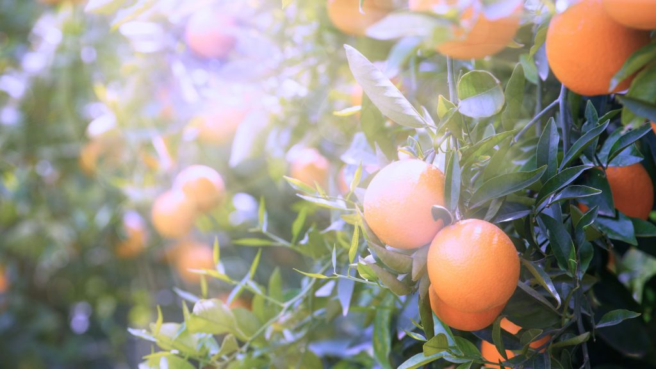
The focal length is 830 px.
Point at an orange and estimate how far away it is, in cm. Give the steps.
Pixel: (405, 203)
Opposite edges: (393, 246), (417, 159)
Span in pixels = sqrt((417 - 393)^2 + (246 - 159)^2) = 90 px
Physical span: about 7.1 cm
Depth = focal length * physical span / span in pixels = 830 * 7.1 / 90 = 65.5 cm
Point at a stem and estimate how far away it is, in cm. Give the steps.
Pixel: (564, 117)
Opposite edges: (562, 84), (566, 152)
Span in pixels = sqrt((566 - 562)^2 + (152 - 84)^2) = 68 px
Physical span: about 5.8 cm
Depth = focal length * physical span / span in pixels = 830 * 5.8 / 68 = 70.8 cm
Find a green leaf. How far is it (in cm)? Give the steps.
Pixel: (382, 91)
Opposite edges: (344, 45), (417, 127)
Span in pixels = sqrt((417 - 344)^2 + (127 - 45)^2) = 110 px
Physical span: about 8.8 cm
Depth = focal length * physical span / span in pixels = 830 * 8.8 / 110 = 66.4 cm
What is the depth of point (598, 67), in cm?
64.9
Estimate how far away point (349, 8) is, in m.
0.873
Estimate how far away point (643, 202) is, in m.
0.742
